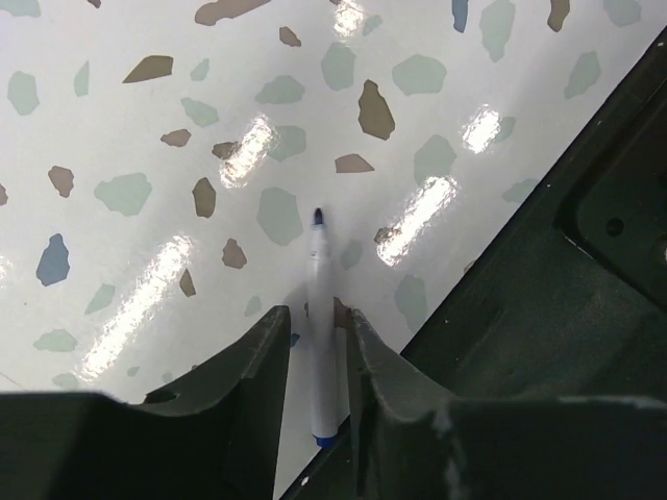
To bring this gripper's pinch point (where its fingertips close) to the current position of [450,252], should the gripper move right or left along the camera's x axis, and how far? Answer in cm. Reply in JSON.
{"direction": "right", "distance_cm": 4.7}

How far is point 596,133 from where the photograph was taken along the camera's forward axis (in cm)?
13.6

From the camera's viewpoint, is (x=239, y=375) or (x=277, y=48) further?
(x=277, y=48)

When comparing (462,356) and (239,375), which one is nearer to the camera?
(239,375)

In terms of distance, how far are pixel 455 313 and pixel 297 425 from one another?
0.07 meters

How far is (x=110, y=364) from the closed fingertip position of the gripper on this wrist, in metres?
0.08

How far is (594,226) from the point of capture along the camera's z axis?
0.13 meters

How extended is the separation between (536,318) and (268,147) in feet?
0.36

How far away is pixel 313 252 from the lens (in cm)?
14.3

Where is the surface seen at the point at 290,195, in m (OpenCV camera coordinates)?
(-0.017, -0.020, 0.140)

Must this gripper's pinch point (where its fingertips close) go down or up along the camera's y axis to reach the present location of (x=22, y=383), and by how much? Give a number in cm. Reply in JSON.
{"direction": "down", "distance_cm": 2.4}

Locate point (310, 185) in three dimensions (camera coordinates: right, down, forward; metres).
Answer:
(-0.010, -0.023, 0.139)

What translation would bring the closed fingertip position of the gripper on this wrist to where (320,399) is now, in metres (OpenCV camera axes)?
(0.001, 0.029, 0.000)

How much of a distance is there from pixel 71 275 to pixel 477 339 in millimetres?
147

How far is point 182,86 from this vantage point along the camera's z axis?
134mm

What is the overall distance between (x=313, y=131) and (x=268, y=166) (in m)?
0.02

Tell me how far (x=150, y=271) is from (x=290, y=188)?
0.06 meters

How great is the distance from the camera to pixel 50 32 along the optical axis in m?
0.13

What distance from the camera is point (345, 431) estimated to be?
0.499ft

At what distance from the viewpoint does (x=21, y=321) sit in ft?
0.48

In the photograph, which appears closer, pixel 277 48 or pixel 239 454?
pixel 239 454

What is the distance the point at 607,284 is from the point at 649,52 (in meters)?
0.08

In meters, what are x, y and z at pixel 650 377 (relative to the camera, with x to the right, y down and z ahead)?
(0.112, 0.045, 0.145)

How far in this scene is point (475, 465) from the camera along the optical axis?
1.20 inches

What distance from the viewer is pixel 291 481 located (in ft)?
0.51
